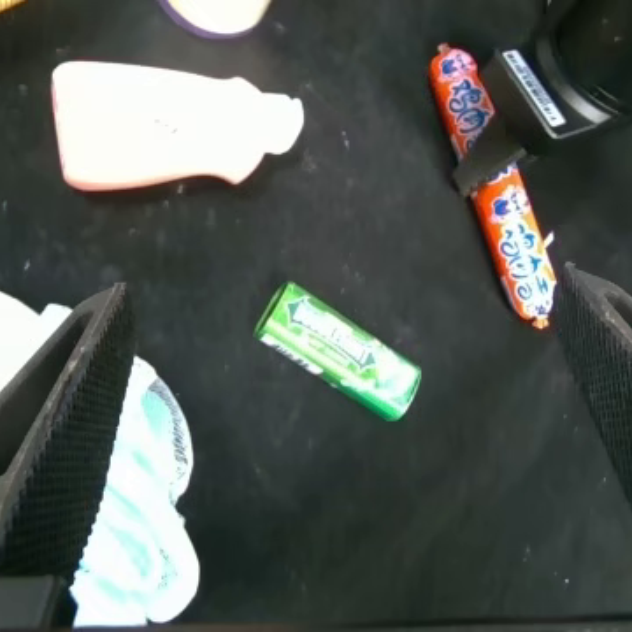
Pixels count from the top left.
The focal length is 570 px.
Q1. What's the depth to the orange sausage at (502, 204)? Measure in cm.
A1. 32.4 centimeters

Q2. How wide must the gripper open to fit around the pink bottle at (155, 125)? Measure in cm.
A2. 4.7 centimeters

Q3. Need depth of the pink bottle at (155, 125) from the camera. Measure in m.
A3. 0.243 meters

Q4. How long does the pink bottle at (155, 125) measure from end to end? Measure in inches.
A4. 4.5 inches

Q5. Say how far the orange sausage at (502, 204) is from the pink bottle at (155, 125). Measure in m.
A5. 0.197 meters

